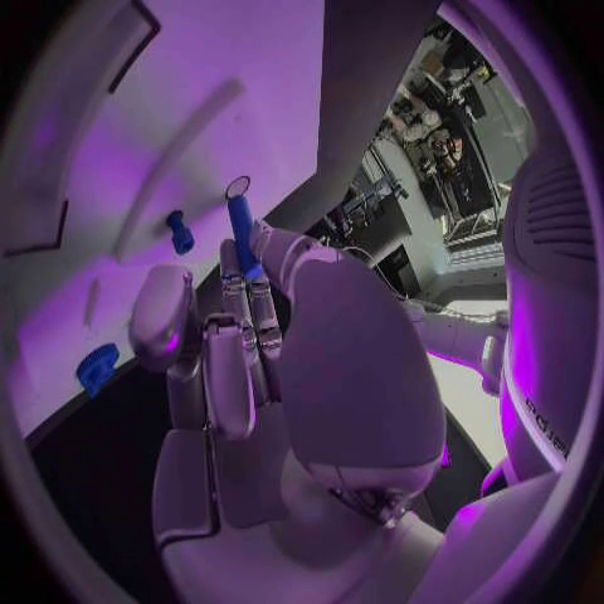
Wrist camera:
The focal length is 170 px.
Estimate the camera's range to the short blue peg at <180, 232>.
A: 84 mm
B: 125 mm
A
Let me know whether the spot at pixel <175, 176> is farther from the camera than 30 mm.
A: Yes
B: No
A
Depth-wise, the spot at pixel <256, 132> or the spot at pixel <311, 132>: which comes first?
A: the spot at pixel <256, 132>
B: the spot at pixel <311, 132>
A
Please determine how far apart the short blue peg at <180, 232> and the spot at pixel <256, 132> are.
A: 68 mm
B: 142 mm
C: 32 mm
D: 301 mm
A
Which is nearest the camera out of the spot at pixel <311, 194> and the spot at pixel <390, 238>?
A: the spot at pixel <311, 194>
B: the spot at pixel <390, 238>
A
